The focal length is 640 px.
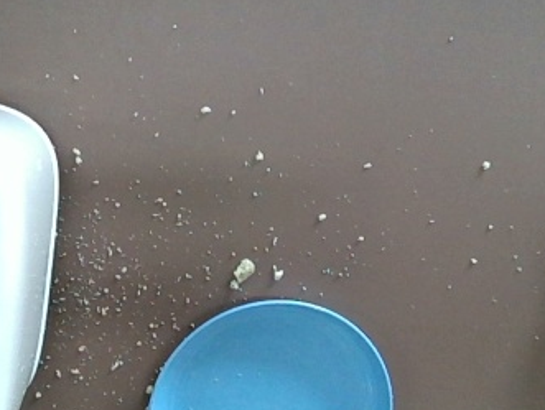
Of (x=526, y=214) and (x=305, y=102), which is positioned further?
(x=526, y=214)

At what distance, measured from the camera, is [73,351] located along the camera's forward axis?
486mm

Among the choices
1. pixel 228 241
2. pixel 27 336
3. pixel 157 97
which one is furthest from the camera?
pixel 228 241

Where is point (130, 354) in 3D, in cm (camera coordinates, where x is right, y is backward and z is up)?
(-11.2, -49.7, -11.9)

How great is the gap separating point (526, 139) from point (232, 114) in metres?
0.240

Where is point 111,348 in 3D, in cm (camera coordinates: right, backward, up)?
(-12.7, -49.2, -11.3)

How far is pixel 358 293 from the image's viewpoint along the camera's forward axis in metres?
0.530

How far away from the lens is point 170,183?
0.479 m

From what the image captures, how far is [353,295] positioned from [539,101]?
0.705ft

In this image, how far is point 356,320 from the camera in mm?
534

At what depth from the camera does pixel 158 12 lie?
0.455 m

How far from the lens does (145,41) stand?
0.457 metres

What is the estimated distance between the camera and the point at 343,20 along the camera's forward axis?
48.7 centimetres

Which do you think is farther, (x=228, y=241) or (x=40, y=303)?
(x=228, y=241)

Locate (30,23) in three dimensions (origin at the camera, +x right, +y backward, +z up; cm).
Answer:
(-17.2, -43.6, 12.9)

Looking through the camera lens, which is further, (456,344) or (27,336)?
(456,344)

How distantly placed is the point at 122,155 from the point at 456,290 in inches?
11.66

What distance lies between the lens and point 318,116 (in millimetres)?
496

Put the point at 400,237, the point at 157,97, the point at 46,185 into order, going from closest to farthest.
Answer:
1. the point at 46,185
2. the point at 157,97
3. the point at 400,237

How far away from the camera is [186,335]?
504 millimetres

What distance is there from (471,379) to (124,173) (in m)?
0.344

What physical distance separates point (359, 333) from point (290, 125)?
0.170 metres

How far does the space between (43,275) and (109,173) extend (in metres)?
0.092
